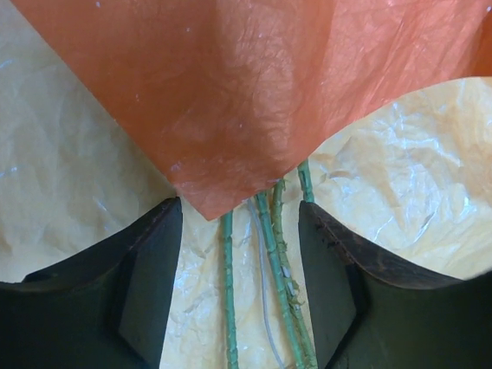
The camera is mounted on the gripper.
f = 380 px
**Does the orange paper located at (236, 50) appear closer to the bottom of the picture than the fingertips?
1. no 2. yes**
1

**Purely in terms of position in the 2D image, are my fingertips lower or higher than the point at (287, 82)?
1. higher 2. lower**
2

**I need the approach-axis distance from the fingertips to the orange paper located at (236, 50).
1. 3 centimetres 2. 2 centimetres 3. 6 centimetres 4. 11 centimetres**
1

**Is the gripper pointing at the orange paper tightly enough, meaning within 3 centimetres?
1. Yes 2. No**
2

